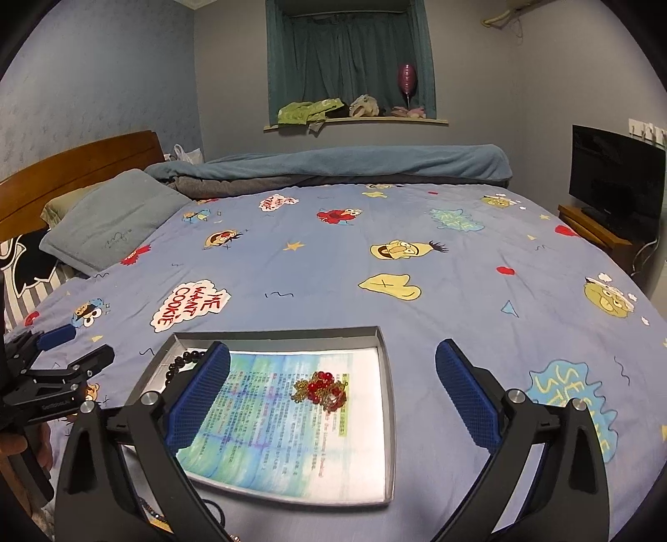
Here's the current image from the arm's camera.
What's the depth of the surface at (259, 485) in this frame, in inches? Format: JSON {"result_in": 6.5}
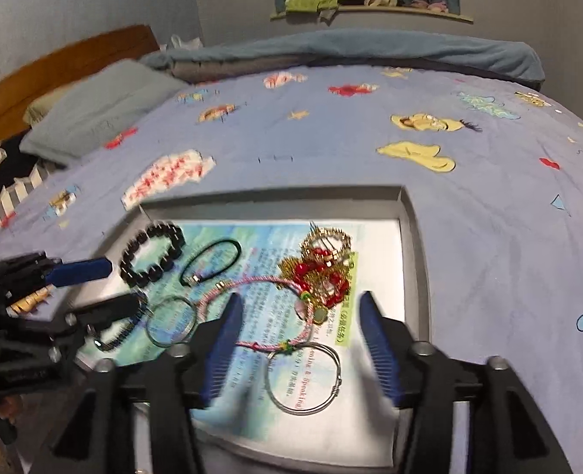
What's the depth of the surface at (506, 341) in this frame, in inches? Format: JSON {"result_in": 4.6}
